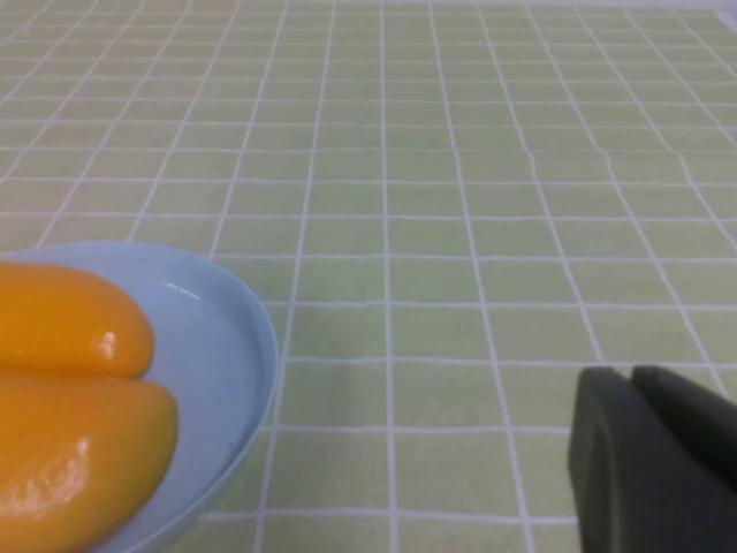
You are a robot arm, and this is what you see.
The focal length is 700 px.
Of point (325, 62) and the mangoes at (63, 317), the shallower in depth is the mangoes at (63, 317).
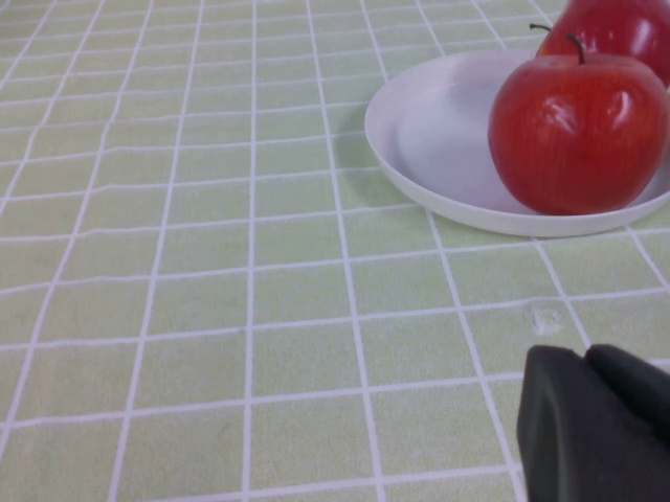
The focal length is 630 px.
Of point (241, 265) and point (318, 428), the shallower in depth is point (318, 428).
